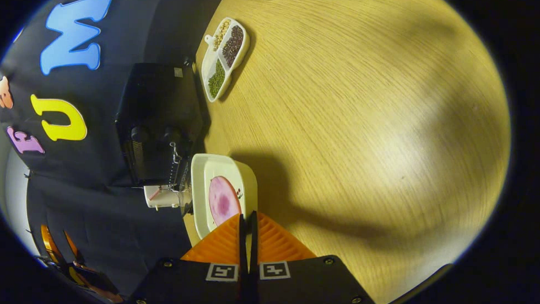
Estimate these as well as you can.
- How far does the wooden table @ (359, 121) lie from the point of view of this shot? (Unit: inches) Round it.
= 4
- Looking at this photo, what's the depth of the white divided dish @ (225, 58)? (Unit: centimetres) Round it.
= 24
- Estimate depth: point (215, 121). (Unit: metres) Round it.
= 0.31
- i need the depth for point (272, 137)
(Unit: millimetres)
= 184
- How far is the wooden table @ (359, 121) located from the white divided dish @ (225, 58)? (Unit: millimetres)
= 240
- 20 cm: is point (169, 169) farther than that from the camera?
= Yes.
